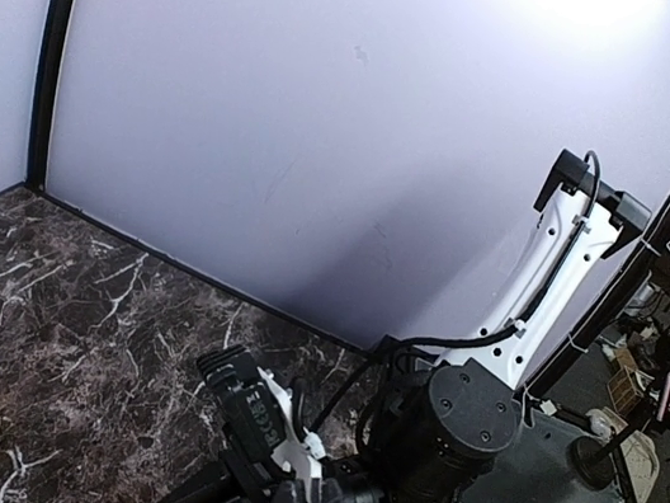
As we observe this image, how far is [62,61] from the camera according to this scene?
0.61 m

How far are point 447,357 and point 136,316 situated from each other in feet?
1.35

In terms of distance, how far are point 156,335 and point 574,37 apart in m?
0.67

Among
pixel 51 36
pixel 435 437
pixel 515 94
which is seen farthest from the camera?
pixel 51 36

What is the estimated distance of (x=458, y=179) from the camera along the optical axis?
23.12 inches

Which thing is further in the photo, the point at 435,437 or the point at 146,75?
the point at 146,75

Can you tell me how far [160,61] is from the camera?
1.929 feet

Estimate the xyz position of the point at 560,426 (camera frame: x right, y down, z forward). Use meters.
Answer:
(0.429, 0.320, 0.700)

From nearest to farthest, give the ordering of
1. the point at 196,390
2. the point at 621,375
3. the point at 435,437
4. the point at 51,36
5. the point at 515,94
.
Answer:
the point at 435,437 → the point at 196,390 → the point at 515,94 → the point at 51,36 → the point at 621,375

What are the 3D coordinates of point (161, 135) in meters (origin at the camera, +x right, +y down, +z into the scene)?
(-0.274, -0.188, 0.642)

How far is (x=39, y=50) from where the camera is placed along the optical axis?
0.57 metres

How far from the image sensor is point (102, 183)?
0.70m

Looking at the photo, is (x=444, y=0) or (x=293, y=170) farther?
(x=293, y=170)

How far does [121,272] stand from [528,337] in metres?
0.54

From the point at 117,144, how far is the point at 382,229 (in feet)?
1.52

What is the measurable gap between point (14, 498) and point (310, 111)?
583mm

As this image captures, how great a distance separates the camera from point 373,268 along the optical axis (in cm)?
67.3

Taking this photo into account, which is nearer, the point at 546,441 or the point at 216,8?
the point at 216,8

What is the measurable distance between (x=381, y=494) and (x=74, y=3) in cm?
80.2

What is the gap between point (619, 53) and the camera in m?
0.46

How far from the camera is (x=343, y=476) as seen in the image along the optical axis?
22.8 centimetres

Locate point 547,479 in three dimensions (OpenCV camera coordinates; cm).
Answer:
(34.6, 35.6, 57.4)

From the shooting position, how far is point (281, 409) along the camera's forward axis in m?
0.19
